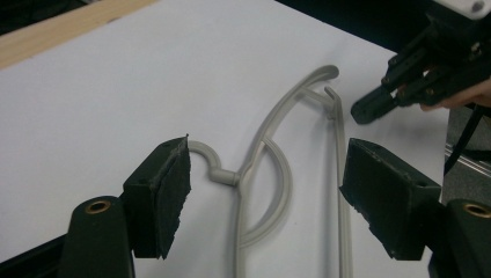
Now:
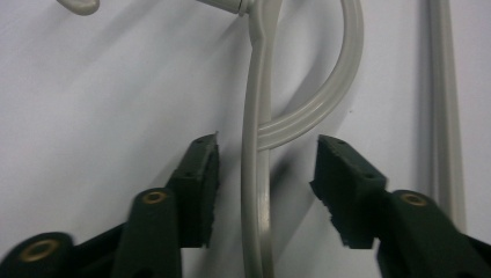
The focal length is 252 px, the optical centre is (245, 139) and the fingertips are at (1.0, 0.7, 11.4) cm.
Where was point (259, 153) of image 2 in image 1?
[240, 250]
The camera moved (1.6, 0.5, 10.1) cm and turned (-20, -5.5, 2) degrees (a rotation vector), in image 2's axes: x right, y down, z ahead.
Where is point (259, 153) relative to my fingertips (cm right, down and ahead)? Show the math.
In image 1: (240, 250)
Lens distortion: small
Corrected for the turn = (240, 250) rotated by (20, 5.5, -2) degrees = (266, 155)
Shift in x = 266 - 259 = 7 px, too small to triangulate
Estimated depth: about 9.1 cm
Right of the camera = (x - centre x) * depth / focal length = (259 - 245) * 9.1 / 252 = 0.5 cm
Down from the camera = (y - centre y) * depth / focal length = (153 - 139) * 9.1 / 252 = 0.5 cm
From the fingertips = (right, down, depth) - fingertips = (0.5, 0.5, 9.1) - (1.0, 0.7, 11.4) = (-0.5, -0.2, -2.3) cm
Between the fingers? yes
